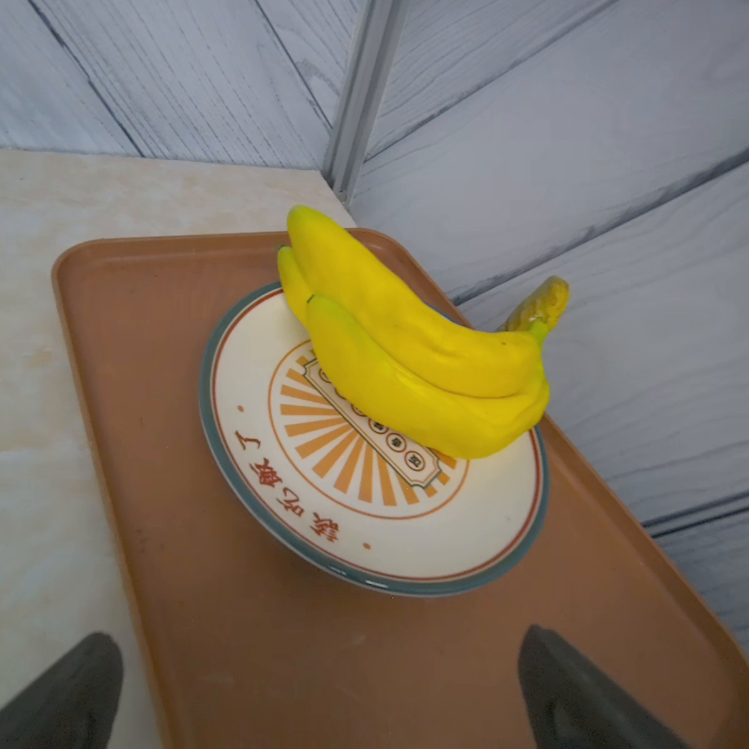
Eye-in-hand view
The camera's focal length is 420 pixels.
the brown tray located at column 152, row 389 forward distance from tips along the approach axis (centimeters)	13
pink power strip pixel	No pink power strip visible.
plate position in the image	column 381, row 537
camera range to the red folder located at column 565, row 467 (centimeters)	Not in frame.
